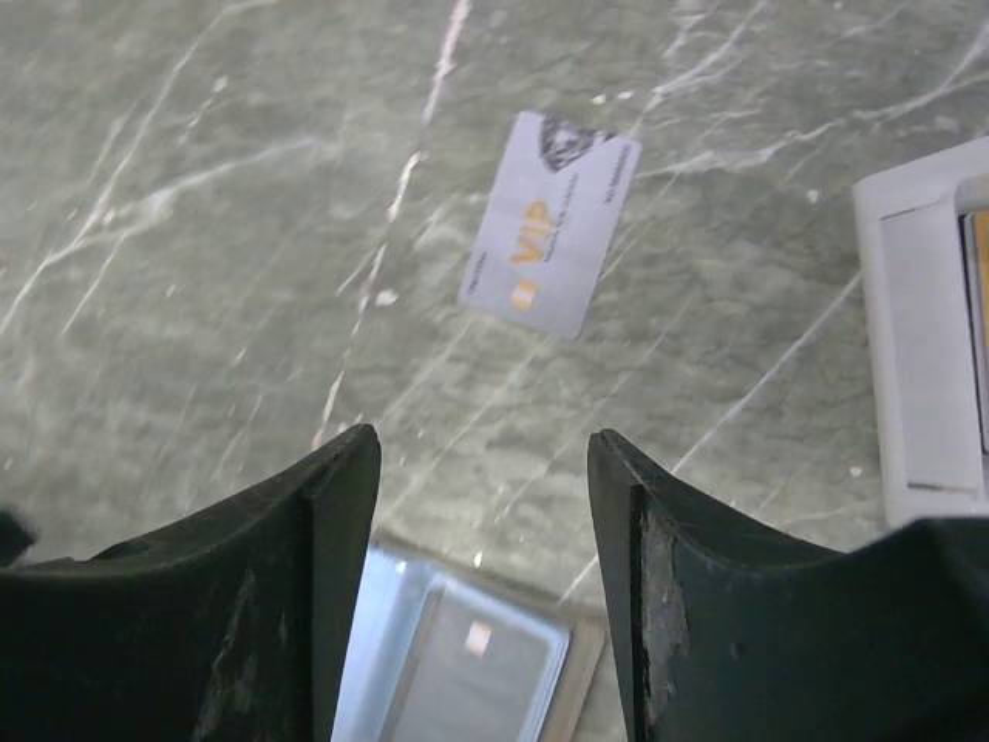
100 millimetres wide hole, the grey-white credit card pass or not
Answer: yep
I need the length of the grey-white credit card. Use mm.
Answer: 85 millimetres
